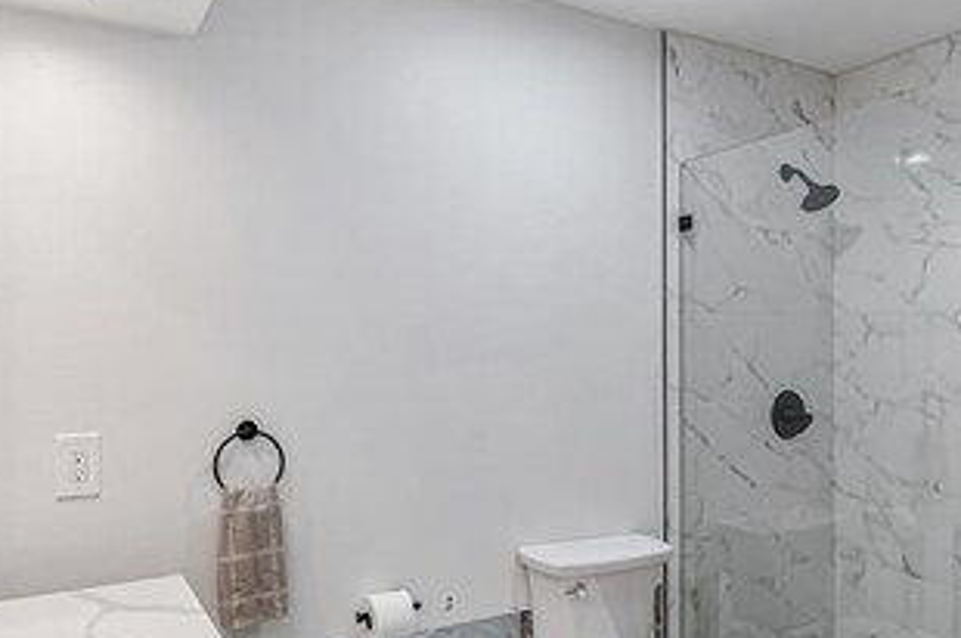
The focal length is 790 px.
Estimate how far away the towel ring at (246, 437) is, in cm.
192.8
